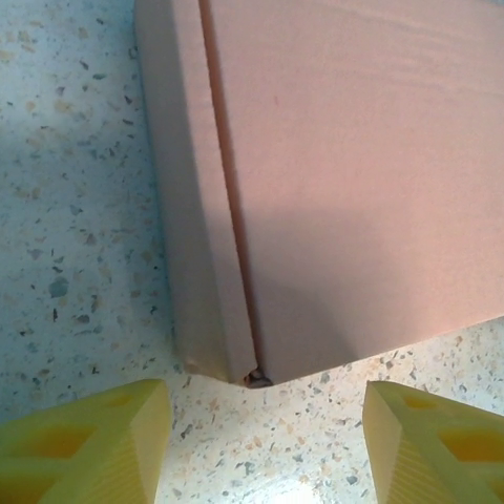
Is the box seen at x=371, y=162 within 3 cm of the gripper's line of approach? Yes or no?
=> no
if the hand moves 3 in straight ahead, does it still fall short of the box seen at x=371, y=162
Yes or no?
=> no
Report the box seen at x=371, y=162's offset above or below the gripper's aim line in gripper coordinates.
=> 4.7 cm up
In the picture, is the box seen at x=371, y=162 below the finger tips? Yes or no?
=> no
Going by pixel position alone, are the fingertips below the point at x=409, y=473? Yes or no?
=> no
